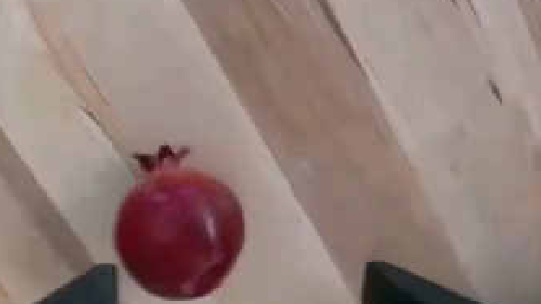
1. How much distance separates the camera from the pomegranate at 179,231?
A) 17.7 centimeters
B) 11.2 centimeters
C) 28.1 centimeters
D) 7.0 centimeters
A) 17.7 centimeters
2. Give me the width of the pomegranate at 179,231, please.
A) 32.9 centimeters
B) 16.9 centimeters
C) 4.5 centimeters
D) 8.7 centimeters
C) 4.5 centimeters
